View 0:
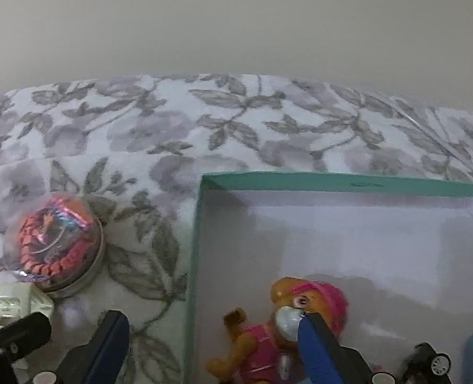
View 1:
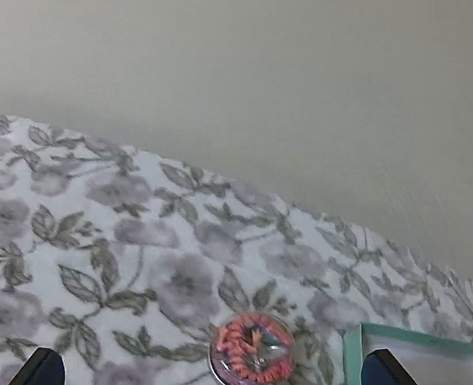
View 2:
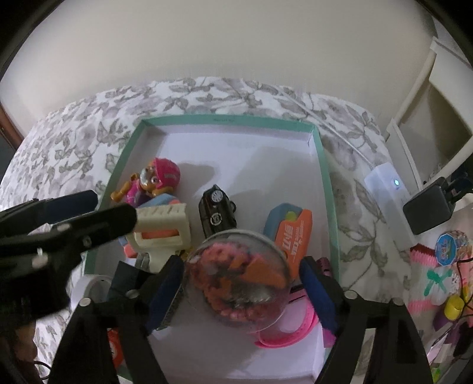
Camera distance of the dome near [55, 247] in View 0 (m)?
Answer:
0.178
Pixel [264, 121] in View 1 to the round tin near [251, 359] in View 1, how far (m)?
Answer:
0.289
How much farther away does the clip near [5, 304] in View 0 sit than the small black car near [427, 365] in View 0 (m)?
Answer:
0.021
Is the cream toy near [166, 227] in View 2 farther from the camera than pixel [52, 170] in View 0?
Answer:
no
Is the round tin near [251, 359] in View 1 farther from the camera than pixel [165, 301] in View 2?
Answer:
yes
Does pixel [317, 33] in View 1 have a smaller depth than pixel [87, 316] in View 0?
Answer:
no
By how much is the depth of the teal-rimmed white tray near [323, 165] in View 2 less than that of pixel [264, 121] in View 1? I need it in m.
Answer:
0.259
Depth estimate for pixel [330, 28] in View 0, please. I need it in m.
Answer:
0.312
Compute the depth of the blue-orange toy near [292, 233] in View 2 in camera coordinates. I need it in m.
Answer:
0.150
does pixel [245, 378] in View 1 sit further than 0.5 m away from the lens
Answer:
no
